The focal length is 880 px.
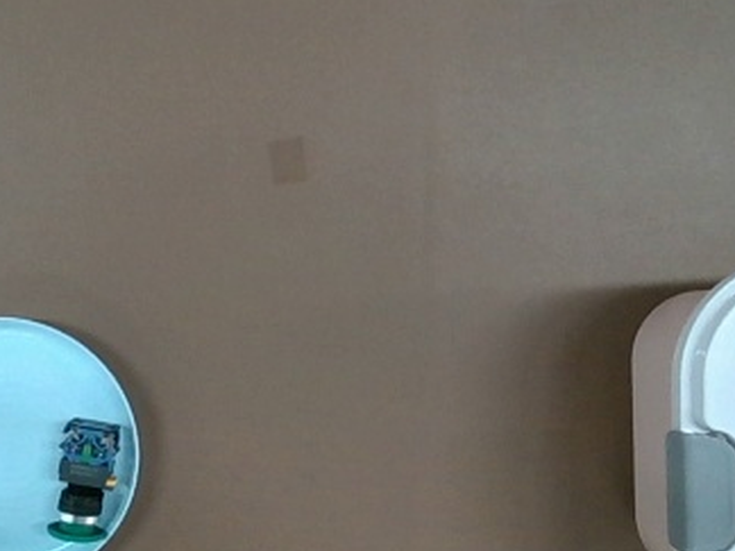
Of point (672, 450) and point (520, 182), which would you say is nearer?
point (672, 450)

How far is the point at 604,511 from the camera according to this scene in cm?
62.1

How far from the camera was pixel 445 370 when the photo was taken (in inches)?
23.98

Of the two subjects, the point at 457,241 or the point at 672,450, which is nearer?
the point at 672,450

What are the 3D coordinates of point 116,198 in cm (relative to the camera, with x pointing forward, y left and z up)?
(58.6, 17.0, 5.2)

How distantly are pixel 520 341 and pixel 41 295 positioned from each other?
329 millimetres

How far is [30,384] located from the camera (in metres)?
0.581

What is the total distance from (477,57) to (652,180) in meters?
0.145

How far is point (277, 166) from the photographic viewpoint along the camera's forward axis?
595 mm

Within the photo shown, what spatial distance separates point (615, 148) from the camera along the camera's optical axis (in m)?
0.615

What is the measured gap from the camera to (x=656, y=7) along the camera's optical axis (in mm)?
615

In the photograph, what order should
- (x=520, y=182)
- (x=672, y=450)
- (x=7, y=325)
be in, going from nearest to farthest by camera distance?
(x=672, y=450) < (x=7, y=325) < (x=520, y=182)

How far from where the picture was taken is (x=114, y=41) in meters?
0.584

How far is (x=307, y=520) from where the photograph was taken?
0.603 meters

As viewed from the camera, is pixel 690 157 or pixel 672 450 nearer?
pixel 672 450

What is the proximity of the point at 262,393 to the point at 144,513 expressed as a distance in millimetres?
118

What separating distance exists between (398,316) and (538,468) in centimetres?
14.4

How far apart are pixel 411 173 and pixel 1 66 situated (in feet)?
0.938

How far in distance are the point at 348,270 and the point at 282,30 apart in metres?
0.167

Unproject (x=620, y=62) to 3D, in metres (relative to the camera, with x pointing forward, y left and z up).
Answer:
(0.614, -0.168, 0.142)

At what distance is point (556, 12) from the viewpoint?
60.9 centimetres

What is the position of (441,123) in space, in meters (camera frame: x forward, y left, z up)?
(0.604, -0.048, 0.102)

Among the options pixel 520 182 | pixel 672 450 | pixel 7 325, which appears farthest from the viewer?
pixel 520 182
